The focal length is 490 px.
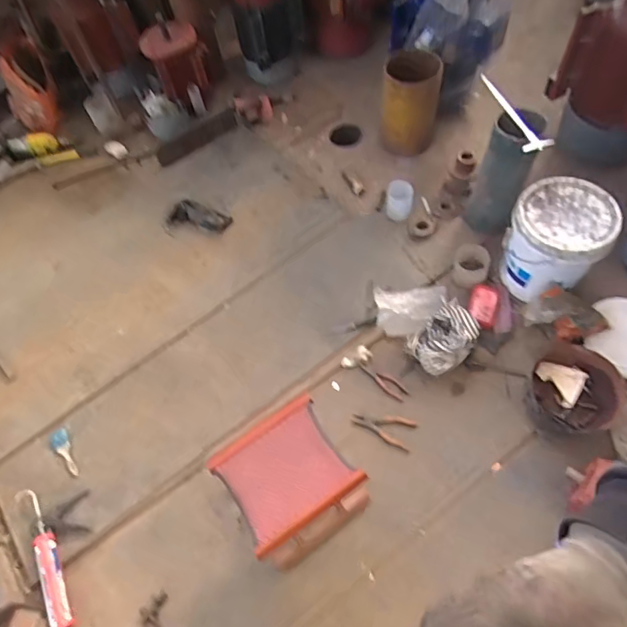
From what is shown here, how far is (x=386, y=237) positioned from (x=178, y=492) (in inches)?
43.38

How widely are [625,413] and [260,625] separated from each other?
1148mm

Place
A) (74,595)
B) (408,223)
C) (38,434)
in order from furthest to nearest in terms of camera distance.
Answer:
(408,223) → (38,434) → (74,595)

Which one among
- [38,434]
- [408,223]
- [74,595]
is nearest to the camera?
[74,595]

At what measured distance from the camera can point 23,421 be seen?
1.572m

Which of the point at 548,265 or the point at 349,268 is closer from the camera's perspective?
the point at 548,265

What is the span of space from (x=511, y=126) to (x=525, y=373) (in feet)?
2.620

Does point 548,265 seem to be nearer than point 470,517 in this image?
No

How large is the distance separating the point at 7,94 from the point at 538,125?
2.285 metres

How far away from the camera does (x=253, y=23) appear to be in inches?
78.93

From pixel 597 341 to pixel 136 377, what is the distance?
4.880 feet

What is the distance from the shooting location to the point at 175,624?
126.1 centimetres

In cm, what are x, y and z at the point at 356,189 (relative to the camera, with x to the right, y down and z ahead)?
(16.8, -48.5, 191.1)

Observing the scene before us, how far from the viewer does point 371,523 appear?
4.370 feet

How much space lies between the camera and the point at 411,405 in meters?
1.493

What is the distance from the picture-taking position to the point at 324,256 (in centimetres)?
177.5

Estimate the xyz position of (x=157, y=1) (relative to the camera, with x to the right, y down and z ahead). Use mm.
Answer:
(-666, -1333, 2095)

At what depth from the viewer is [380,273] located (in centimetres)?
178.5

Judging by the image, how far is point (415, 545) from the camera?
1.315 meters

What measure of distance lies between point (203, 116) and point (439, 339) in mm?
1476

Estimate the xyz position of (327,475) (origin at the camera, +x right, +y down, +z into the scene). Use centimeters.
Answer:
(3.2, 37.9, 114.8)

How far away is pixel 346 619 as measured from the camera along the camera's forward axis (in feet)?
4.123

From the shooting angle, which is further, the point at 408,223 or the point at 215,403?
the point at 408,223
